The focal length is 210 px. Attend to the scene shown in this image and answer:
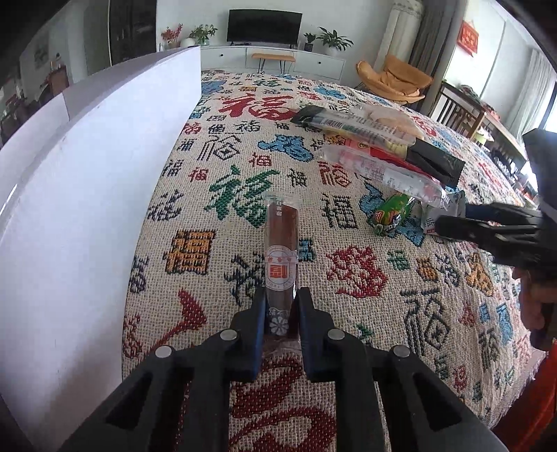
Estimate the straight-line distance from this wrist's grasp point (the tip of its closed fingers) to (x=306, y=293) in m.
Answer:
0.024

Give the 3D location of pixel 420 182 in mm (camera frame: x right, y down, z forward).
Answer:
(121, -49, 154)

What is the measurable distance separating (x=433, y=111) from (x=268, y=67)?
196.6cm

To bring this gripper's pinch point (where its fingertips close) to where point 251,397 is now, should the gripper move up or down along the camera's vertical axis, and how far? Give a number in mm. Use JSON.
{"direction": "down", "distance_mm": 51}

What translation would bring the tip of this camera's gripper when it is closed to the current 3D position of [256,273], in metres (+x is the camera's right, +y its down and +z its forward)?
(-0.016, -0.013, 0.005)

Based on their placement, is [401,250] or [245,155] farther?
[245,155]

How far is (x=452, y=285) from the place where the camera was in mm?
147

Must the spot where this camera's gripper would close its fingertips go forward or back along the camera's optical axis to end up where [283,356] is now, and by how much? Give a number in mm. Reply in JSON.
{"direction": "back", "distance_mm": 22}

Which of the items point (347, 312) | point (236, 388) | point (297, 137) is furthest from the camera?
point (297, 137)

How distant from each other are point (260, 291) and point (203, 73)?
0.559 m

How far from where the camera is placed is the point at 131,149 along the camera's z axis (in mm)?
110

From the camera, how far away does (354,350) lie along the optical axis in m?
0.067

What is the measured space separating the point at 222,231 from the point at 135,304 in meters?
0.081

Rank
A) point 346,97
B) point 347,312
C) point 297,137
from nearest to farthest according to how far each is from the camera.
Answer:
point 347,312
point 297,137
point 346,97

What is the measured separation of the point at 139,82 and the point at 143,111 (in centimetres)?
2.5

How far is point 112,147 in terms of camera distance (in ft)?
0.286

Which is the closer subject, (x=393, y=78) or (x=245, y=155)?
(x=245, y=155)

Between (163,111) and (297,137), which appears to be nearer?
(163,111)

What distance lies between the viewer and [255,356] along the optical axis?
70 mm

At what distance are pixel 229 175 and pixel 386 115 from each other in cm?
21.8

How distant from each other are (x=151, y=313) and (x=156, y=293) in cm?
1.4

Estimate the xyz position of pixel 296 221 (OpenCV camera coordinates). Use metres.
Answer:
(0.008, -0.010, 0.123)

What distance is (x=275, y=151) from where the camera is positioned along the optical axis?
21.4cm

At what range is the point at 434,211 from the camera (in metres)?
0.161

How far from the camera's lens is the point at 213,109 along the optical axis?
26.5 centimetres

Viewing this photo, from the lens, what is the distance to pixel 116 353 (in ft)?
0.275

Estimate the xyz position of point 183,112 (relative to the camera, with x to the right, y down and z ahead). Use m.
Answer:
(-0.124, -0.161, 0.217)
